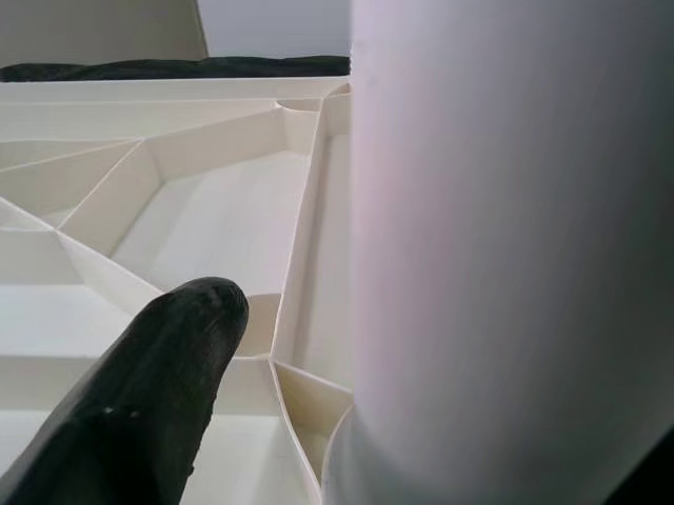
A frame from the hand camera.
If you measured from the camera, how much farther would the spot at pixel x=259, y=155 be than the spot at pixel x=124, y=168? 44 mm
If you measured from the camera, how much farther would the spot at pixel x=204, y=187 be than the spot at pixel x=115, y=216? 42 mm
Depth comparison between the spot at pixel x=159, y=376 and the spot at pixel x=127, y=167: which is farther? the spot at pixel x=127, y=167
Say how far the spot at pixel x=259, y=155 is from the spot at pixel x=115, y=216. 116 mm
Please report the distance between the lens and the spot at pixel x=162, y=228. 259 mm
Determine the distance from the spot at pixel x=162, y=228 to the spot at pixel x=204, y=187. 54 mm
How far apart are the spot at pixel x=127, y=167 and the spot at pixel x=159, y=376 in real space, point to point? 265 mm
